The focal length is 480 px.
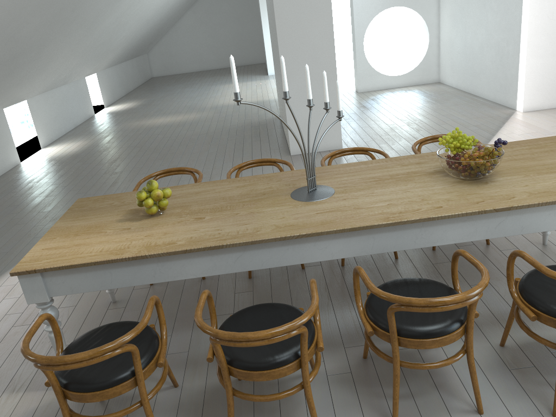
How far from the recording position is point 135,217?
2.85m

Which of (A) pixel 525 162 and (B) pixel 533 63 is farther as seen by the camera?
(B) pixel 533 63

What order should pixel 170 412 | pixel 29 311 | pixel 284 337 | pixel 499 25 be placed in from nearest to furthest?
pixel 284 337, pixel 170 412, pixel 29 311, pixel 499 25

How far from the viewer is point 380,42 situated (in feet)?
45.1

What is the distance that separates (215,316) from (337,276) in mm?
1379

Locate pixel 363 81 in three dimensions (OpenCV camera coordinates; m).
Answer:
(1.81, -2.37, 10.17)

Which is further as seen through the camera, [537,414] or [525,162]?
[525,162]

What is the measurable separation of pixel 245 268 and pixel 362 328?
90 centimetres

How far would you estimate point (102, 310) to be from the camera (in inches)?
135

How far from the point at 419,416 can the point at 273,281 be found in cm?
150

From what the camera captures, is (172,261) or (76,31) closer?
(172,261)

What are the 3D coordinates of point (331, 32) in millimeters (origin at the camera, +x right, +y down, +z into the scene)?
(662, -1996, 5960)

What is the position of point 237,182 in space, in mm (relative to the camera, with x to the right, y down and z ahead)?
(-270, -76, 3218)

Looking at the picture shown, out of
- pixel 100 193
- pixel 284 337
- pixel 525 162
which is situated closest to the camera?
pixel 284 337

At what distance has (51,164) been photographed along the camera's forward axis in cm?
759

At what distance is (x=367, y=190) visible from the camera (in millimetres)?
2809

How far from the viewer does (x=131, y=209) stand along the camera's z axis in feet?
9.80

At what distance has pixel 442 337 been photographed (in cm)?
206

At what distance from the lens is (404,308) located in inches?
75.2

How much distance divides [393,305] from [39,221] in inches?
178

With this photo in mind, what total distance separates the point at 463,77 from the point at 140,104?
779 cm

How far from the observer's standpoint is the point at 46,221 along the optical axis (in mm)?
5259

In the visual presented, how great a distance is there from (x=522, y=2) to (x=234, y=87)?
612 centimetres
